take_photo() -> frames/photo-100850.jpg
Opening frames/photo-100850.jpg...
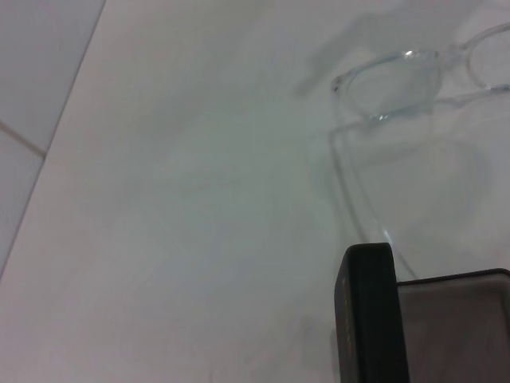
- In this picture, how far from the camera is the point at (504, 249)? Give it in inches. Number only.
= 13.4
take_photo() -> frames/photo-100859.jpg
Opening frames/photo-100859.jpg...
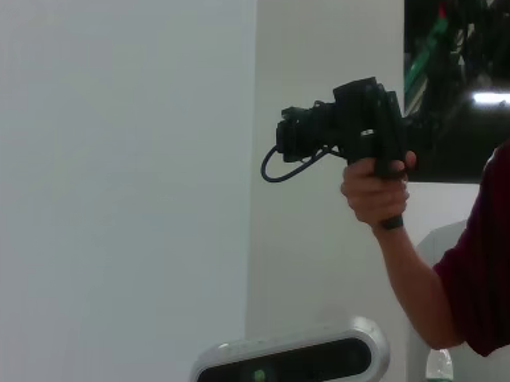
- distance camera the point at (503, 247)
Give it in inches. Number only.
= 44.9
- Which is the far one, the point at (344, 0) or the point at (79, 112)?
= point at (344, 0)
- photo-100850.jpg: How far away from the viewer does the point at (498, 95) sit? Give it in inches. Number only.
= 14.5
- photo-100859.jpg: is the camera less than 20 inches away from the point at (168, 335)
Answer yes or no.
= No
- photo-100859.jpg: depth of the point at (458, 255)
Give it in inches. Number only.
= 46.2
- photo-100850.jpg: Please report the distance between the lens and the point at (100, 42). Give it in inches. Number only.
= 21.8
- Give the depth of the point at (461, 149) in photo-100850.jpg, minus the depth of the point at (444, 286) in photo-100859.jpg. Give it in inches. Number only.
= -31.2
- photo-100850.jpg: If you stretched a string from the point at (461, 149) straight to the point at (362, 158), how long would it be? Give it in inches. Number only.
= 2.8
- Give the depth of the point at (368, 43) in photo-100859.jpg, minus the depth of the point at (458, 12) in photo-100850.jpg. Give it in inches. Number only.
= 62.9
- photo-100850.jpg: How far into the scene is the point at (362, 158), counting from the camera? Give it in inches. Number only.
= 14.9
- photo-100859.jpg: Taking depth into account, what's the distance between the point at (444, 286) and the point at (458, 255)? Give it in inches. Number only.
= 2.0
